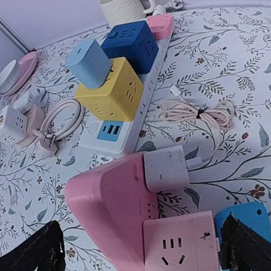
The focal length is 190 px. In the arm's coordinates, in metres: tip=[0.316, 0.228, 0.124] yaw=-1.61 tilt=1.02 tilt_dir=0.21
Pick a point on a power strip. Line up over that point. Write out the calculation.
Power strip: pixel (130, 138)
Spot straight below the gripper: (183, 232)
Offset right in the picture ≈ -0.052 m
Offset up in the picture ≈ 0.117 m
Picture right, in the arm's axes = (cos(yaw), sin(yaw)) = (cos(-1.61), sin(-1.61)) = (-0.039, -0.999)
Picture up, in the arm's axes = (-sin(yaw), cos(yaw)) = (0.999, -0.039)
Move = offset right · picture right + offset up · picture up = -0.052 · (-0.039, -0.999) + 0.117 · (0.999, -0.039) = (0.119, 0.047) m
New position = tip + move = (0.316, 0.228) + (0.119, 0.047) = (0.435, 0.275) m
Distance to move = √(0.119² + 0.047²) = 0.128 m
Lined up before the move (within 0.02 m)? 0.128 ≥ 0.02, so no
